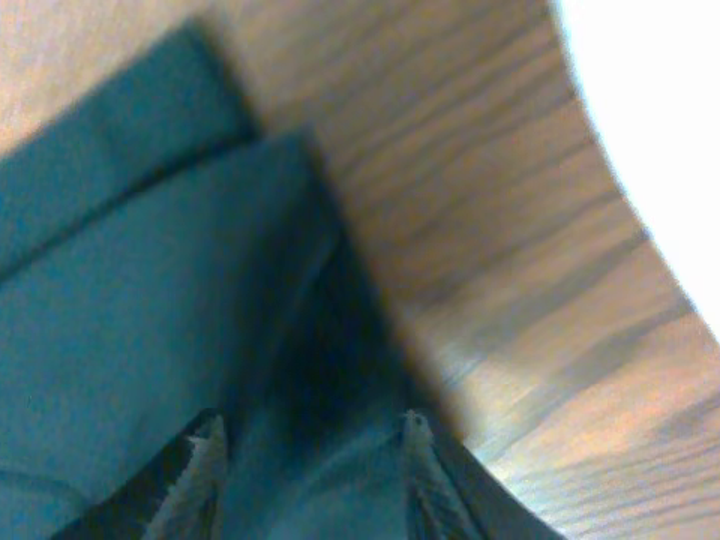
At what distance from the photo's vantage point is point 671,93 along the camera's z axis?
11.9 centimetres

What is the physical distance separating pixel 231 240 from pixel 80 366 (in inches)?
2.39

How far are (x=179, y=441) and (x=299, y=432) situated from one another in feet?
0.193

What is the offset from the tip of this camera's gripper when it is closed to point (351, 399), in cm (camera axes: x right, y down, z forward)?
(0.7, 0.0, 3.6)

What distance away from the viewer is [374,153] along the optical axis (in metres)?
0.128

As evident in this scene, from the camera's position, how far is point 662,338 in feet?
0.415

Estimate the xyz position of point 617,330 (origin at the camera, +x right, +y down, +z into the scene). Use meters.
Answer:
(0.064, 0.015, 0.127)

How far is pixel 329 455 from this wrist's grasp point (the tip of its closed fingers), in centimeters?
4.0

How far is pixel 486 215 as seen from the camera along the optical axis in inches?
5.00

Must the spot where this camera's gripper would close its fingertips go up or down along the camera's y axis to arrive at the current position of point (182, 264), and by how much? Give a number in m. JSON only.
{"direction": "up", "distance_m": 0.036}

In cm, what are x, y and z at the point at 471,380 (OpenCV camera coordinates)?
(2.9, 2.9, 13.1)

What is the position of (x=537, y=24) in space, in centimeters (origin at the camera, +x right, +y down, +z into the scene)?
(4.3, -6.0, 12.2)

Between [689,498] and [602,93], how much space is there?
0.103m

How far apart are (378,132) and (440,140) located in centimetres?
1.6

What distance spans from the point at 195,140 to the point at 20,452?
0.365 feet

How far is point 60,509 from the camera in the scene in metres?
0.145

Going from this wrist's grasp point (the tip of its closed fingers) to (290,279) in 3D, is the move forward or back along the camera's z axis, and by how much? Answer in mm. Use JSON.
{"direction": "forward", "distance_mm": 35}

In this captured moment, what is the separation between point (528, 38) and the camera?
0.403ft

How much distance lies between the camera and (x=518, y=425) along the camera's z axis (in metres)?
0.131

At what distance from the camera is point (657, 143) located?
0.121m

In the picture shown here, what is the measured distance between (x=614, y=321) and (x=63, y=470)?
0.535 feet

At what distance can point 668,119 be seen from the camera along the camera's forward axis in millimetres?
120
